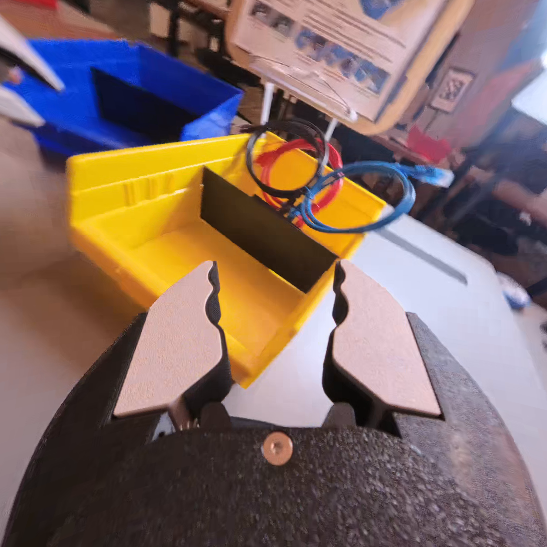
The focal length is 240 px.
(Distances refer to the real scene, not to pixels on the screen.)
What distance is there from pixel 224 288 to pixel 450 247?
59.4cm

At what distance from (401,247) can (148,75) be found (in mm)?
609

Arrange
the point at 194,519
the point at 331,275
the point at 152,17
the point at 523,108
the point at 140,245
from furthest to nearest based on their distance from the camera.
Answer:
the point at 152,17, the point at 523,108, the point at 140,245, the point at 331,275, the point at 194,519

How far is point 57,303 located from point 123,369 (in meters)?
0.202

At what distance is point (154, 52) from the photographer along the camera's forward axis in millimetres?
464

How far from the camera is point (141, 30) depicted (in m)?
3.927

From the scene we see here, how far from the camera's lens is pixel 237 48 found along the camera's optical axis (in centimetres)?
44.1

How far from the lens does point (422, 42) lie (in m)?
0.372

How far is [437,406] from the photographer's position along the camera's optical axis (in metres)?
0.059

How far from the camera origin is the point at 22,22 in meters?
0.547

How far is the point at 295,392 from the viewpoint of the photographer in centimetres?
22.8

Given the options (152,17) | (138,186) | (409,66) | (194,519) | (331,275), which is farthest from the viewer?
(152,17)

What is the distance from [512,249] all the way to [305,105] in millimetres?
1770

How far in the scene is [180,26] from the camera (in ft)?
13.963

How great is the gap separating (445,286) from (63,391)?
1.814 ft

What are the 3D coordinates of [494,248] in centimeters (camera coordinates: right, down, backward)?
(162.9, -17.9, -176.5)

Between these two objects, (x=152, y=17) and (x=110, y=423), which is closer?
(x=110, y=423)

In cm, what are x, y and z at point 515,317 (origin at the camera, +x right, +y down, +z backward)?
(54.6, 10.0, -53.7)

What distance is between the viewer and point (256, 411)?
8.11 inches

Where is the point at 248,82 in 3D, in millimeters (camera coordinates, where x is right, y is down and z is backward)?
(-230, -1782, -2321)

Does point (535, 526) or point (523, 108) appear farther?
point (523, 108)

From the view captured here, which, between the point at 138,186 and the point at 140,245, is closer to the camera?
the point at 138,186

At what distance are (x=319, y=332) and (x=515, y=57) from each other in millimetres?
606
